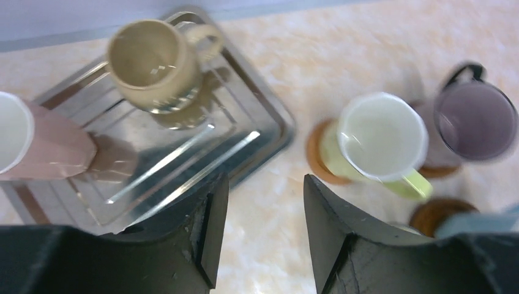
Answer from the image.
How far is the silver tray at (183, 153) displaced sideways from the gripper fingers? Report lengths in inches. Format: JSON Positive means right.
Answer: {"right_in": -4.2}
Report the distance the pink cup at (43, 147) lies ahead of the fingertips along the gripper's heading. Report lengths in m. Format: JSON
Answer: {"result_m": 0.082}
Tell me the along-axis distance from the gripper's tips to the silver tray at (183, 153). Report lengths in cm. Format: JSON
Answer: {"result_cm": 14.1}
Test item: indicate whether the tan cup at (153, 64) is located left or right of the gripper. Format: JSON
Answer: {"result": "left"}
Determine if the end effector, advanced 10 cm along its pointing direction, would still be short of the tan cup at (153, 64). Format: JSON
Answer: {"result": true}
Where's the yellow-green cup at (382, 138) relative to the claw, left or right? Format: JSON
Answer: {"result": "right"}
